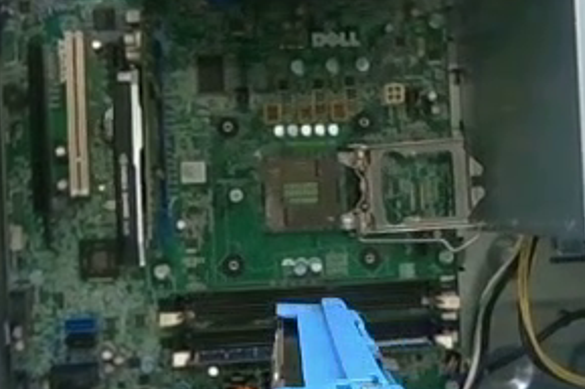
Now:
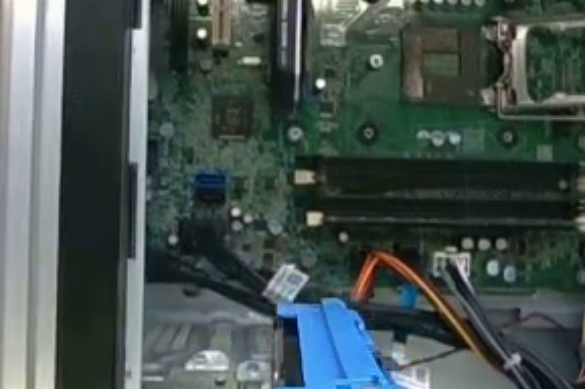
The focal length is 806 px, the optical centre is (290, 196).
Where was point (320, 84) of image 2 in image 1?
[183, 221]
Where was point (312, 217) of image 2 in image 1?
[178, 358]
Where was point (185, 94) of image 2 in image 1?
[51, 240]
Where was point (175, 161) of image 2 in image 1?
[46, 306]
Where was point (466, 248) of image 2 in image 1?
hidden
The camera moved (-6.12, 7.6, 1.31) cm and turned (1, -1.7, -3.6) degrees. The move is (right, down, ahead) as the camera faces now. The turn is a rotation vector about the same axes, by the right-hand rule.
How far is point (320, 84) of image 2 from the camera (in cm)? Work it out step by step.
In image 1: (183, 221)
Lens distortion: small
Corrected for the turn = (183, 221) rotated by (-1, 1.7, 3.6) degrees = (205, 229)
Parallax in y = 229 - 84 = 145 px
Pixels from centre = 229 - 196 = 33 px
Depth = (focal length * move down - pixels from centre * move ahead) / parallax = (806 * 7.6 - 33 * 1.31) / 145 = (6125.6 - 43.23) / 145 = 6082.37 / 145 = 41.9 cm
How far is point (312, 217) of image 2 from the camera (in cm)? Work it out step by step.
In image 1: (178, 358)
Lens distortion: small
Corrected for the turn = (178, 358) rotated by (-1, 1.7, 3.6) degrees = (192, 365)
Parallax in y = 365 - 217 = 148 px
Pixels from centre = 365 - 196 = 169 px
Depth = (focal length * move down - pixels from centre * move ahead) / parallax = (806 * 7.6 - 169 * 1.31) / 148 = (6125.6 - 221.39) / 148 = 5904.21 / 148 = 39.9 cm
